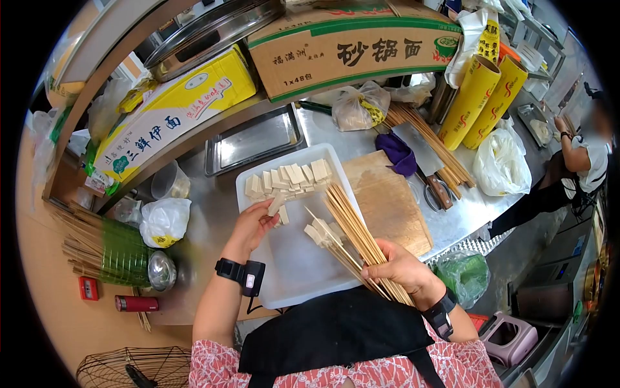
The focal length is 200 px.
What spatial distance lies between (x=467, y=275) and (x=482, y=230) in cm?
70.3

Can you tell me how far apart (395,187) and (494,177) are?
14.22 inches

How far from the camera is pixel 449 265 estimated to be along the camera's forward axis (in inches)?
35.43

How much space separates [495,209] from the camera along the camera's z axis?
19.91 inches

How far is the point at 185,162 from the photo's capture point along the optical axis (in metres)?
0.71

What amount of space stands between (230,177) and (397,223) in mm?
564

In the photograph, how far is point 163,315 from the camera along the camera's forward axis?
0.51 meters

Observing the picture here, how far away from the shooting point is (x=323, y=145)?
0.50 metres

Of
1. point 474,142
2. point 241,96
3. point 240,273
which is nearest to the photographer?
point 240,273

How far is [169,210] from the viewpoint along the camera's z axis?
0.52 metres

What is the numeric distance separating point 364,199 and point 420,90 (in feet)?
1.22

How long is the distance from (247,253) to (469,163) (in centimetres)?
80.8

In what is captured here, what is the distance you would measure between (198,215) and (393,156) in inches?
28.13

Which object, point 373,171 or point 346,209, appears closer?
point 346,209

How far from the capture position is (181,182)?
0.68 metres

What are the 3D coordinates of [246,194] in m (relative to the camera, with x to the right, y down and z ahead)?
(-0.185, -0.011, 0.488)

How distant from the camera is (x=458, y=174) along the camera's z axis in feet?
1.76

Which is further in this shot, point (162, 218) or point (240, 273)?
point (162, 218)

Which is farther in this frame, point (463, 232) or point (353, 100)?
point (353, 100)

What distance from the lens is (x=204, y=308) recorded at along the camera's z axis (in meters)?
0.26

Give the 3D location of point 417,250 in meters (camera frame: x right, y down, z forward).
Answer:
(0.266, 0.139, 0.474)

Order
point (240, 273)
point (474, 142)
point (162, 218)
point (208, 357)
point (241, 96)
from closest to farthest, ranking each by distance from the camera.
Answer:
point (208, 357) < point (240, 273) < point (241, 96) < point (162, 218) < point (474, 142)

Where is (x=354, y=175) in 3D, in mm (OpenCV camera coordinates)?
(104, -68, 573)
